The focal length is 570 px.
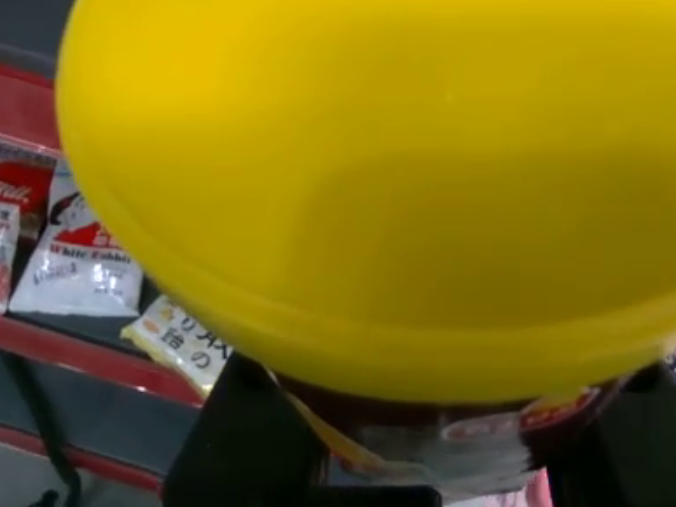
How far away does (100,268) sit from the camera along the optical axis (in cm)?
65.9

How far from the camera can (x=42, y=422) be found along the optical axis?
968mm

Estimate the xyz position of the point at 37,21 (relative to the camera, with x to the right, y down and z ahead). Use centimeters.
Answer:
(-15.1, -11.7, 29.5)

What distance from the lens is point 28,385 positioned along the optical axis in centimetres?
99.3

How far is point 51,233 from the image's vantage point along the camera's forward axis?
0.67 m

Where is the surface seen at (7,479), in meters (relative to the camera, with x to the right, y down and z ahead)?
(-0.542, 0.373, 0.987)

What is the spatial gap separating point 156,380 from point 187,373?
0.179 ft

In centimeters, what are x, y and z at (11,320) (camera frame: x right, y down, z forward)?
(-35.9, 7.4, 65.6)

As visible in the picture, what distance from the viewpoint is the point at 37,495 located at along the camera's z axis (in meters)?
0.98

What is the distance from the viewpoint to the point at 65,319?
2.153 feet

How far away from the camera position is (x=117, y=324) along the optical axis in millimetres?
655

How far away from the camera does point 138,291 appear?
663mm

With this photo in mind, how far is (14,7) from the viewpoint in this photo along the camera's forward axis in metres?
0.30
